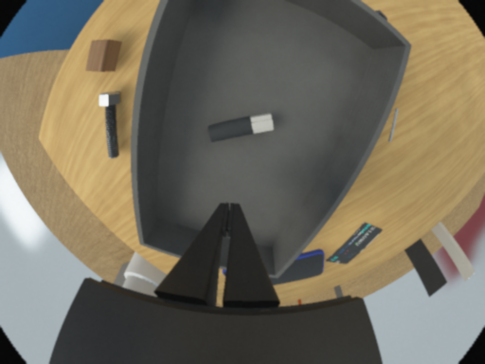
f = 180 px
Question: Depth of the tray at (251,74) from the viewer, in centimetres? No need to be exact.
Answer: 11cm.

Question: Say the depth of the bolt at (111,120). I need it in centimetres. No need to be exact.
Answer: 12cm.

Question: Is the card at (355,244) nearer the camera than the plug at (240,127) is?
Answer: Nope.

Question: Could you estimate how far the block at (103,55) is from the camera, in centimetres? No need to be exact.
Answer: 8cm.

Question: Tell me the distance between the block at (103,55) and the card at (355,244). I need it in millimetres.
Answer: 355mm.

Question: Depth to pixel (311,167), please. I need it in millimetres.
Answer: 145mm.

